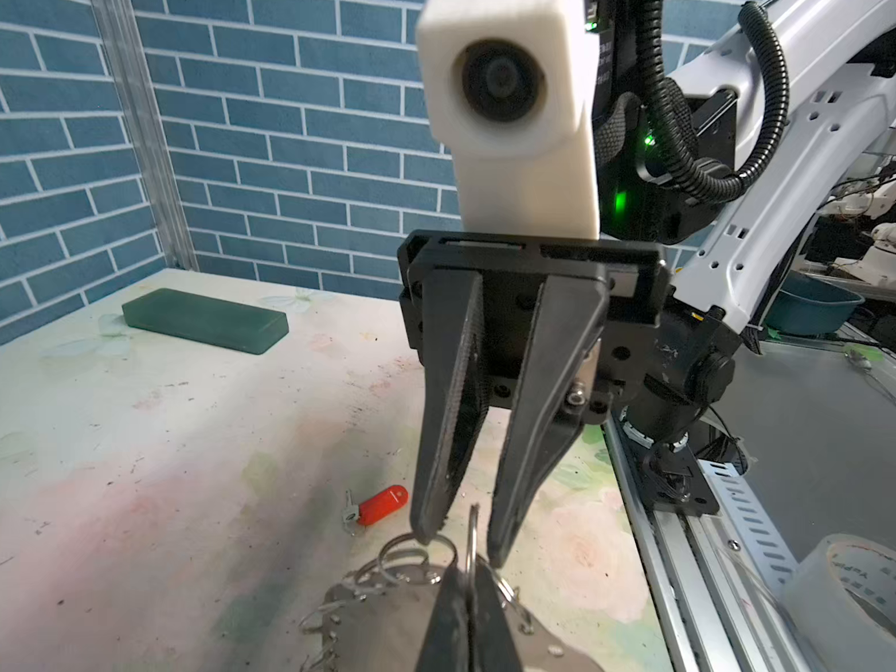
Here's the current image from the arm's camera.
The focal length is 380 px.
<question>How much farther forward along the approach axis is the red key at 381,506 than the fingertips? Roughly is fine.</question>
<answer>Approximately 18 cm.</answer>
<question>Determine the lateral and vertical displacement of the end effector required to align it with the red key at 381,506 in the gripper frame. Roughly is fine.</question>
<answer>7 cm left, then 16 cm down.</answer>
